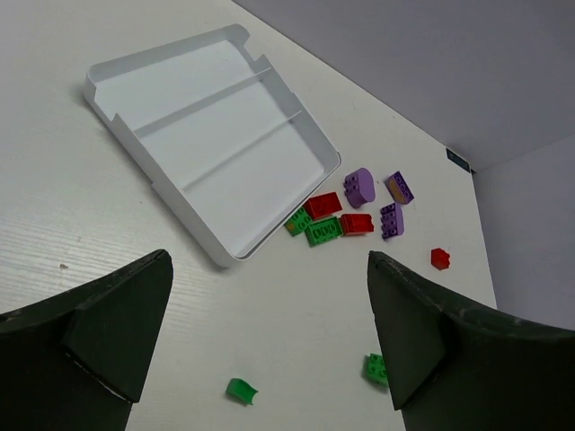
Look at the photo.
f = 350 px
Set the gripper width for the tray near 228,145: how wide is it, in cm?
27.2

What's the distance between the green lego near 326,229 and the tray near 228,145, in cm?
19.1

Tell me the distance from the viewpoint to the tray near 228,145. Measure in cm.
48.3

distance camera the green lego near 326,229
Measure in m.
0.540

